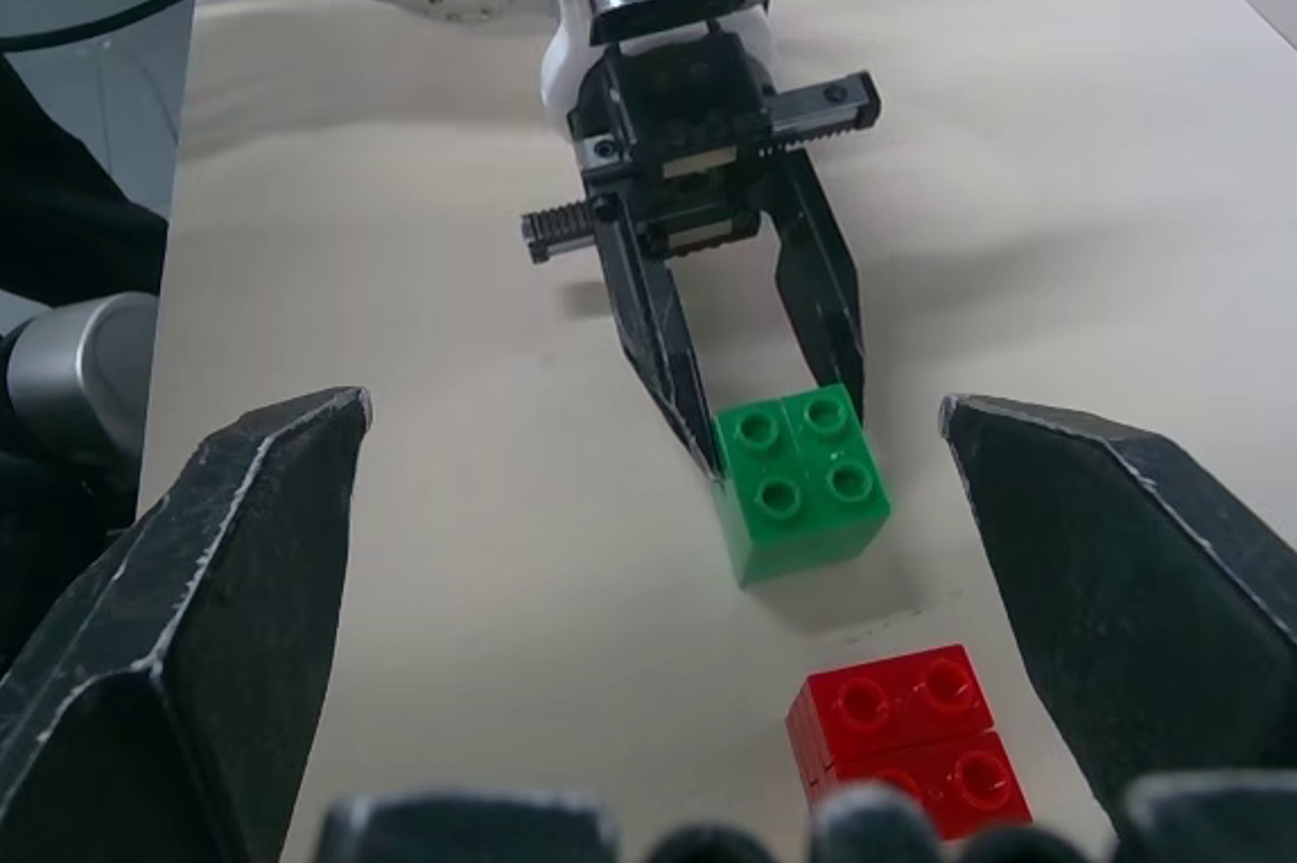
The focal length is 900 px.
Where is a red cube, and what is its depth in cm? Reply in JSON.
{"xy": [907, 739], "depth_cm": 15.9}
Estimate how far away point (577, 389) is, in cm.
23.7
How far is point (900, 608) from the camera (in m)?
0.202
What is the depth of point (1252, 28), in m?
0.306
